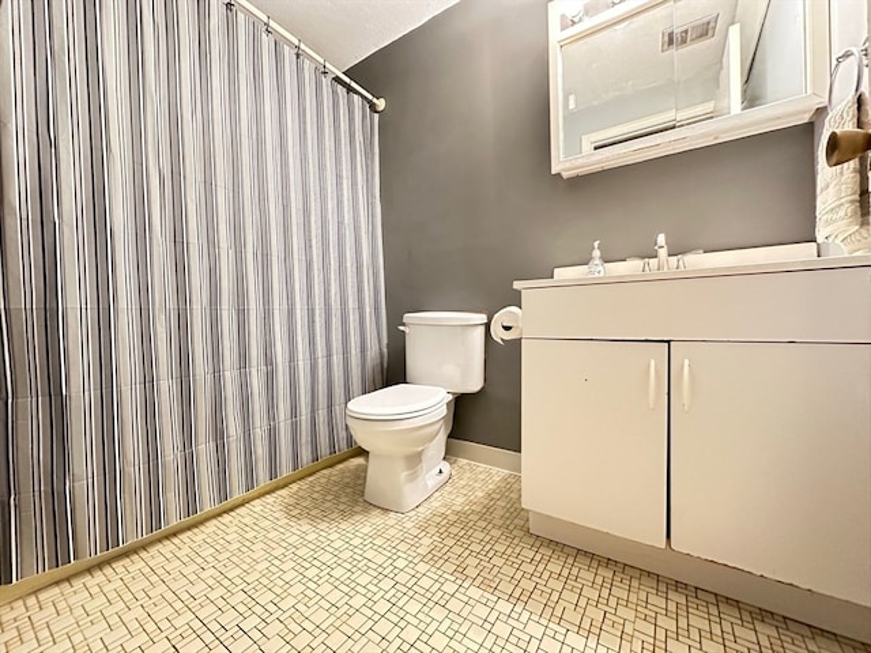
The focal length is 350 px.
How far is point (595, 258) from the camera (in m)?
1.315
